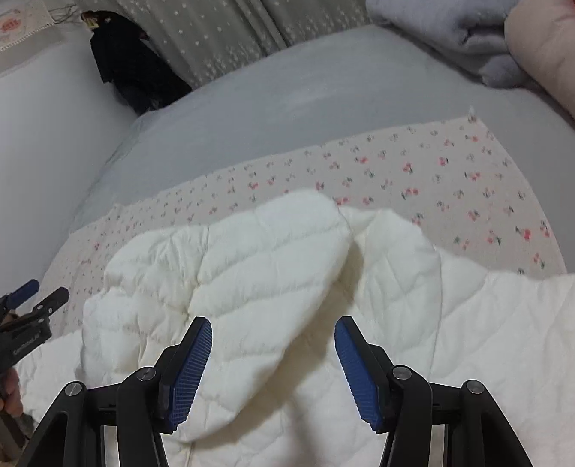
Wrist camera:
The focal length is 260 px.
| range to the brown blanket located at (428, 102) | no brown blanket visible |
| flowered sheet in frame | YES |
